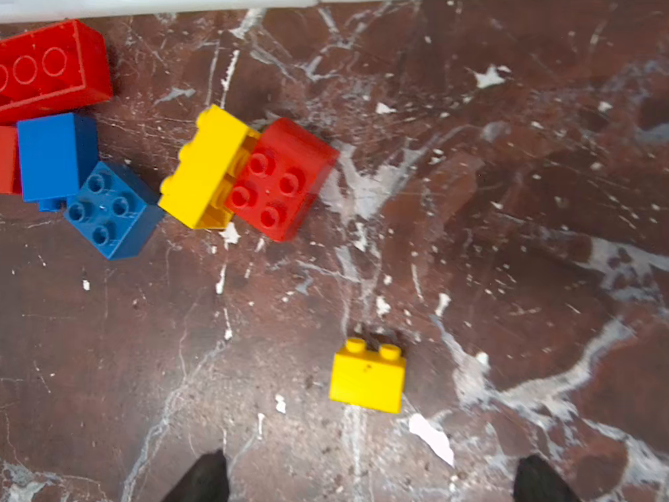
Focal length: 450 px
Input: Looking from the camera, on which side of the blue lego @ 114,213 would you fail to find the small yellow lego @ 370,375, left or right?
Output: left
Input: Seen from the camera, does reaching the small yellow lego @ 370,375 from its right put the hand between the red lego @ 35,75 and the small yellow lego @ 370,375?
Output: no
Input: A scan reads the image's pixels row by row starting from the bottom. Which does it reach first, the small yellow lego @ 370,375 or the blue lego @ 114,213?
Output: the small yellow lego
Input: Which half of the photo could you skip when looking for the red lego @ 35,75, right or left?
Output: right
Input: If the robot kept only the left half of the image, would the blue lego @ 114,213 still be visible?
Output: yes
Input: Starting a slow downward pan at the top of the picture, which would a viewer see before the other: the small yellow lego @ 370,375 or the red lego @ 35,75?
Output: the red lego
